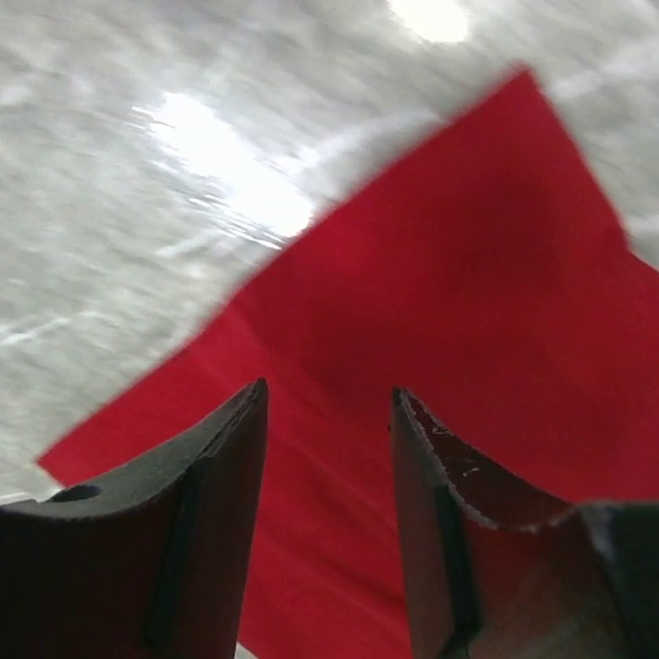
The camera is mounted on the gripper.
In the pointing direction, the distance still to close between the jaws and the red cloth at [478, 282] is 4 centimetres.
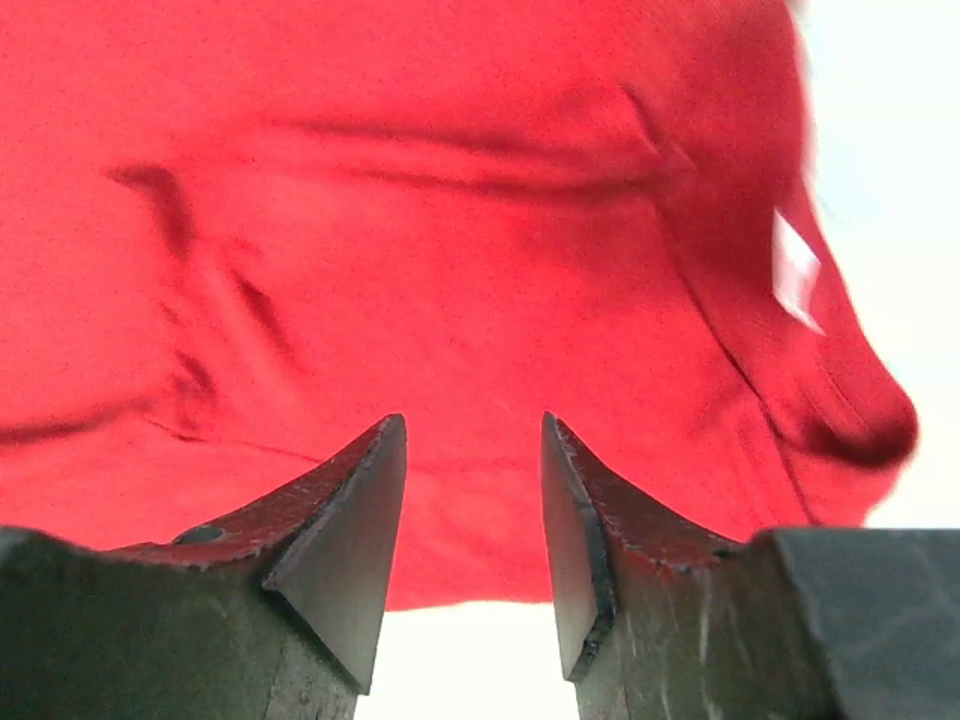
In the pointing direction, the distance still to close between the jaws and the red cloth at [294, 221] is 9 centimetres.
